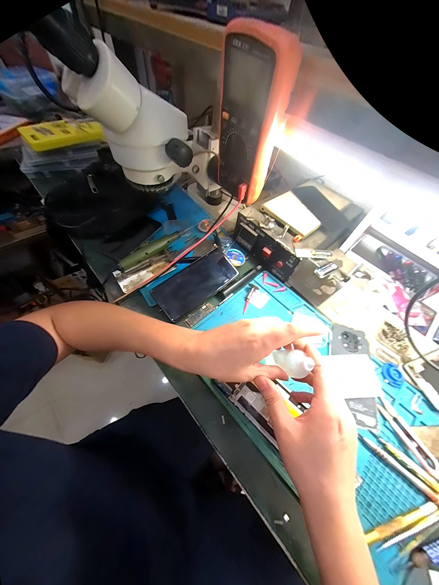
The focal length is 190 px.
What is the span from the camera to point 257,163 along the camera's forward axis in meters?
0.272

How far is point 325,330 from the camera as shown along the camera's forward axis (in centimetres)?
34.8

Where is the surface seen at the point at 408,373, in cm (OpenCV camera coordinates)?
(32.0, 13.7, 32.2)

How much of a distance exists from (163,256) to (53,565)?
1.323ft

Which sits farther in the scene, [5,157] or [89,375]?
[89,375]

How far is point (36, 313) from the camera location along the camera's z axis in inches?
10.37

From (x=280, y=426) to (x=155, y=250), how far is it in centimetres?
35.6

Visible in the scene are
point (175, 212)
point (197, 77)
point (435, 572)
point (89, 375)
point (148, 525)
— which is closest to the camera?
point (435, 572)

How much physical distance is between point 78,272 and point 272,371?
1.128 m

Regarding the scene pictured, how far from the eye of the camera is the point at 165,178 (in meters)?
0.343

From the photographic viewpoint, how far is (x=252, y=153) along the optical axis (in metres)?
0.263

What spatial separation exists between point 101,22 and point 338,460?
33.94 inches

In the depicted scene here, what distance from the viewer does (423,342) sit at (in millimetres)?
355

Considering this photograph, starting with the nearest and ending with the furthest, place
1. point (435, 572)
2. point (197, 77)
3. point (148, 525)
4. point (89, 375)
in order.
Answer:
1. point (435, 572)
2. point (148, 525)
3. point (197, 77)
4. point (89, 375)

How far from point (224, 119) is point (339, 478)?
429 millimetres

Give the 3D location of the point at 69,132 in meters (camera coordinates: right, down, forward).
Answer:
(-0.385, -0.412, 0.490)

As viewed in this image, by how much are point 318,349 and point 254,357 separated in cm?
18.1

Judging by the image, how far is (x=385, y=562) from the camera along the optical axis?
215 mm

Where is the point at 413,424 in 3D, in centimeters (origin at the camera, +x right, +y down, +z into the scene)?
(29.2, 19.9, 28.7)

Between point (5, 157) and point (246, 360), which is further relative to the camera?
point (5, 157)

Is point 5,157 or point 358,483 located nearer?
point 358,483

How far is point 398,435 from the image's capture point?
0.280 meters

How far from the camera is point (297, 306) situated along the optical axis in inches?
15.11
